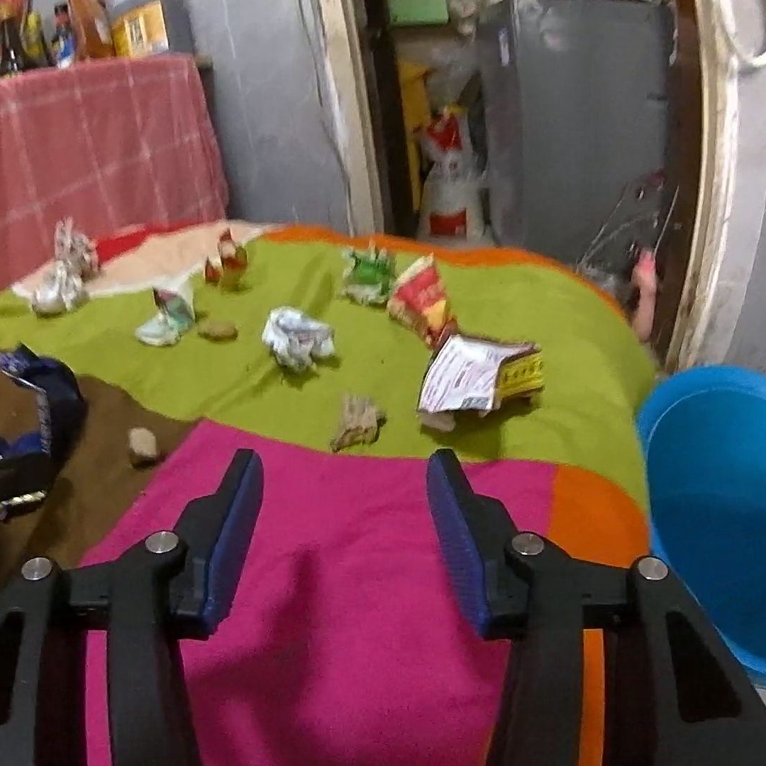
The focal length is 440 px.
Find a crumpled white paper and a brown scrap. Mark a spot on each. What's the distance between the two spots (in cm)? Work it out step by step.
Crumpled white paper: at (298, 335), depth ≈ 25.3 cm
Brown scrap: at (357, 420), depth ≈ 20.4 cm
Offset across the image ≈ 5.2 cm
Depth offset = 25.3 - 20.4 = 4.9 cm
Total distance = sqrt(offset across the image^2 + depth offset^2) = sqrt(5.2^2 + 4.9^2) = 7.1 cm
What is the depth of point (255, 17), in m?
0.581
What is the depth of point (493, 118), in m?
1.184
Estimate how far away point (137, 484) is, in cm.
18.2
